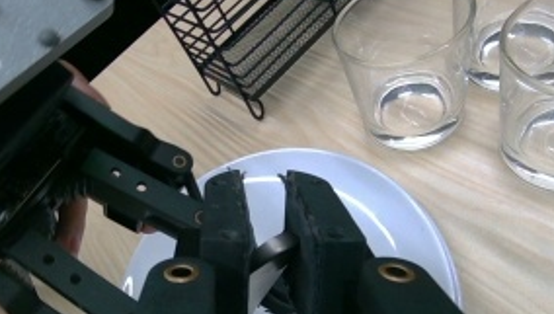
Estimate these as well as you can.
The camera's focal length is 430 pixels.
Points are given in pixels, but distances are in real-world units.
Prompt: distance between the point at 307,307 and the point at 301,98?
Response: 28.4 centimetres.

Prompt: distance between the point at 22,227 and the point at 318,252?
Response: 9.6 centimetres.

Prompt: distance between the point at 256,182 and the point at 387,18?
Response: 13.5 centimetres.

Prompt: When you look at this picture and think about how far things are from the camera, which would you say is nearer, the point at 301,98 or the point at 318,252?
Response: The point at 318,252.

